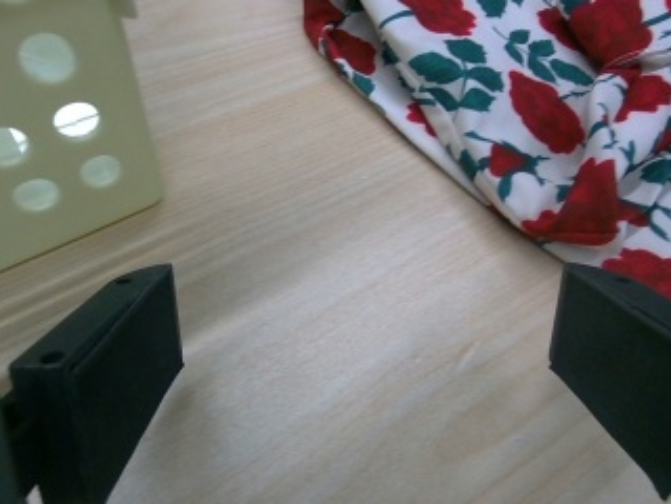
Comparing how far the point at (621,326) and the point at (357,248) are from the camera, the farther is the point at (357,248).
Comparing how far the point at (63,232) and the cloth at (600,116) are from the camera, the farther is the cloth at (600,116).
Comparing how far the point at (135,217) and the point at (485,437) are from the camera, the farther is the point at (135,217).
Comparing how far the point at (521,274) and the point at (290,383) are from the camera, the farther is the point at (521,274).
